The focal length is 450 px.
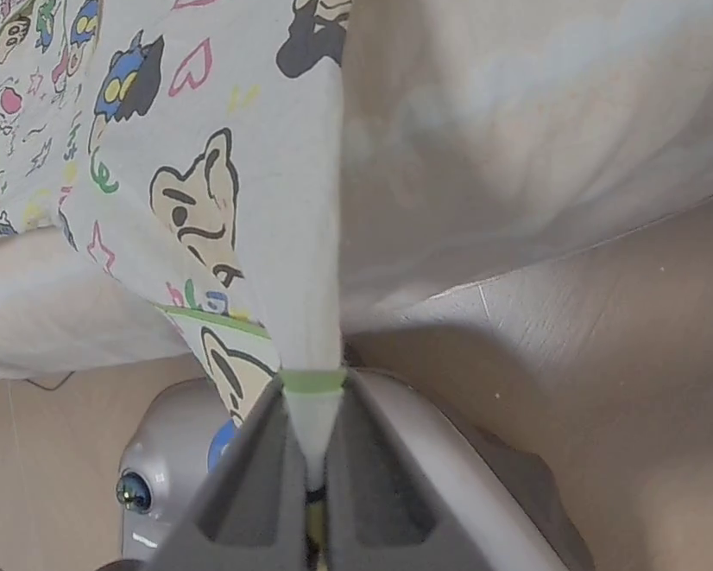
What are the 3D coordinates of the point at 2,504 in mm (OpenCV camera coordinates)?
(-998, 733, 1087)

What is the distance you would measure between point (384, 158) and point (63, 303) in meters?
0.22

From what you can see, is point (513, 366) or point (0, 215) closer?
point (0, 215)

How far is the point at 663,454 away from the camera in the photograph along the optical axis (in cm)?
48.4

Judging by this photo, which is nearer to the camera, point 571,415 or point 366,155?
point 366,155

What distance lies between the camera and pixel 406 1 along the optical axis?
14.2cm

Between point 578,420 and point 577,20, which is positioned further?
point 578,420

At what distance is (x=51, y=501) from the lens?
3.157ft

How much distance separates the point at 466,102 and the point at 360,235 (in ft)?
0.23

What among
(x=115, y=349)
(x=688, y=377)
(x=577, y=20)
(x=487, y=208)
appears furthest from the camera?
(x=688, y=377)

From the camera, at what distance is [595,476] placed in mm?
513

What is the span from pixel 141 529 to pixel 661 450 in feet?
1.89

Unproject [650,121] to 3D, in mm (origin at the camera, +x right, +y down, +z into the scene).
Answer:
(107, -51, 139)

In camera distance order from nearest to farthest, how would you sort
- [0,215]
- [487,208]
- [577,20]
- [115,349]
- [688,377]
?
[577,20] < [487,208] < [0,215] < [115,349] < [688,377]

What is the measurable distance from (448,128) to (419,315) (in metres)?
0.46

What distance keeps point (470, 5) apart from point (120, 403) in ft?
3.05

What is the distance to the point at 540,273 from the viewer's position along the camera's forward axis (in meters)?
0.54

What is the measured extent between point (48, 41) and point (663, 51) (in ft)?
1.18

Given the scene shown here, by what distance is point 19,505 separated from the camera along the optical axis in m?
1.04

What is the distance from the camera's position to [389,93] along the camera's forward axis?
150 millimetres

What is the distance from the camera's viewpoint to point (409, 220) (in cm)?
18.2

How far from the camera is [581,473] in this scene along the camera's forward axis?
51.9 centimetres

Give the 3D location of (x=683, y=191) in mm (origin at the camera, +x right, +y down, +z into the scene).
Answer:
(158, -34, 189)
